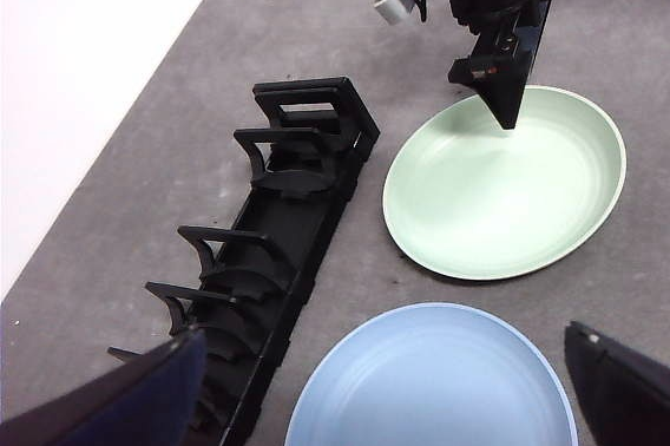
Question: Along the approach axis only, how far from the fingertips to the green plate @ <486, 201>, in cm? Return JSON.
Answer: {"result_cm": 32.5}

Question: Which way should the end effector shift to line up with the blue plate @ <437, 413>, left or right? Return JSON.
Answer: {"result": "right"}

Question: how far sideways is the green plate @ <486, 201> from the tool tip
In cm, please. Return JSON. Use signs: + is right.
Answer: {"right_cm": 8.5}

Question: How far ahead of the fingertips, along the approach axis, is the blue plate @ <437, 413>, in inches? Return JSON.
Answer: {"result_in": 7.6}

